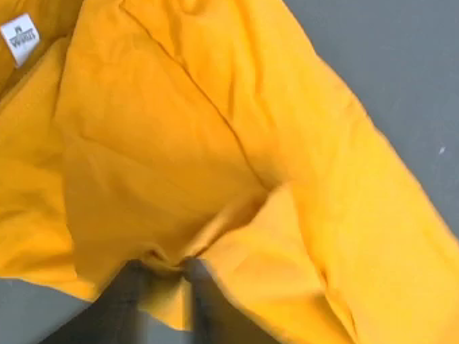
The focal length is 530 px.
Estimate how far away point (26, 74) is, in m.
0.211
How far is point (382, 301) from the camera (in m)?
0.397
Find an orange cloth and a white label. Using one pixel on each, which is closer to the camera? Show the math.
Orange cloth: pixel (174, 126), depth ≈ 24.6 cm
White label: pixel (19, 33), depth ≈ 21.2 cm
Comparison: 21.2 < 24.6
Closer: white label
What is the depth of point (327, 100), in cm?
29.9
